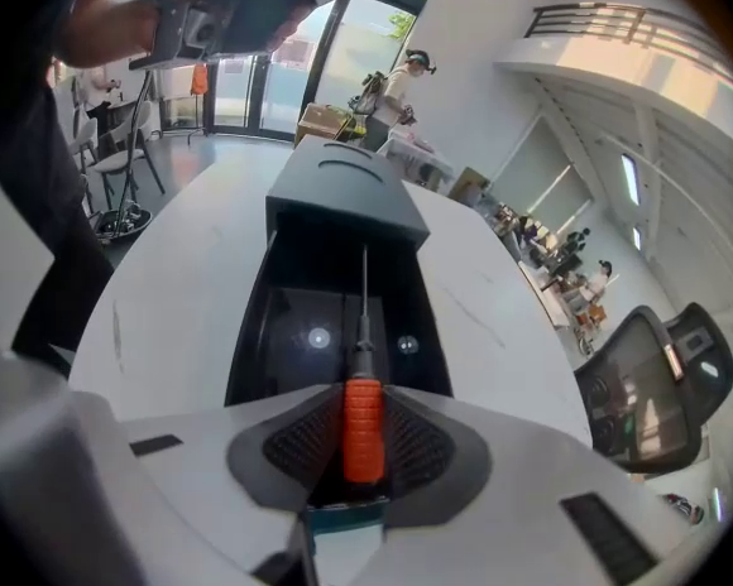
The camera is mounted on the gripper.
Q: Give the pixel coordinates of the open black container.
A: [290, 328]
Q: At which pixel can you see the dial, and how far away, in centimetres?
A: No dial visible
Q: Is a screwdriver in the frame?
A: Yes
